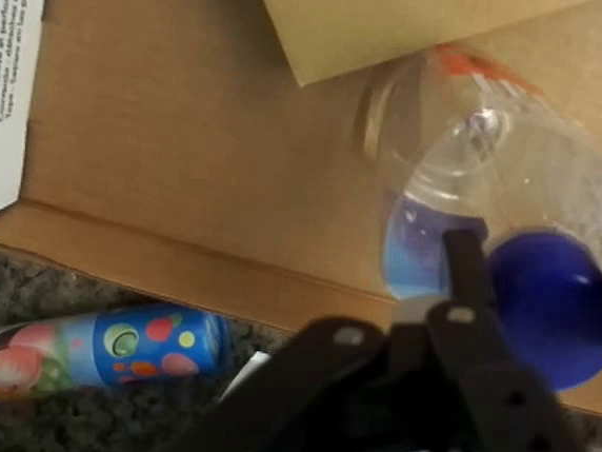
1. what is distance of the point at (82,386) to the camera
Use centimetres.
36.5 cm
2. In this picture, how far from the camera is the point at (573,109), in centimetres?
32.3 cm
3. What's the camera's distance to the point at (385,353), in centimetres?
12.2 cm
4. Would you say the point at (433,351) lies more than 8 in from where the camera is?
No
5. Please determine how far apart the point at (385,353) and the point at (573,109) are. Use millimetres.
238 mm
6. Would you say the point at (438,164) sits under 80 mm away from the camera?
No
